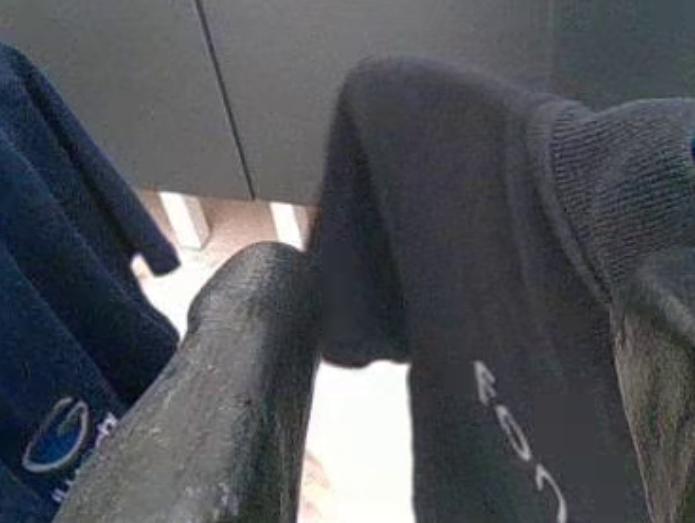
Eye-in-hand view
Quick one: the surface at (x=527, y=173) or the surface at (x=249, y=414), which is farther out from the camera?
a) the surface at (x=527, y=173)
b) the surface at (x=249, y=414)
a
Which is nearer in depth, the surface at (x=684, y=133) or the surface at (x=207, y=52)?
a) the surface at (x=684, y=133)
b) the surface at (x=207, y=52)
a
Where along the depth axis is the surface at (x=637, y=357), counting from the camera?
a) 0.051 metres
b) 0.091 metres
b
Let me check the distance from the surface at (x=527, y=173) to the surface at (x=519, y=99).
0.016 metres
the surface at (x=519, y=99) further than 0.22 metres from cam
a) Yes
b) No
b
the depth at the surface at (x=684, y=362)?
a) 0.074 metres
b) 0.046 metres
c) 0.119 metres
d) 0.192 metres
a
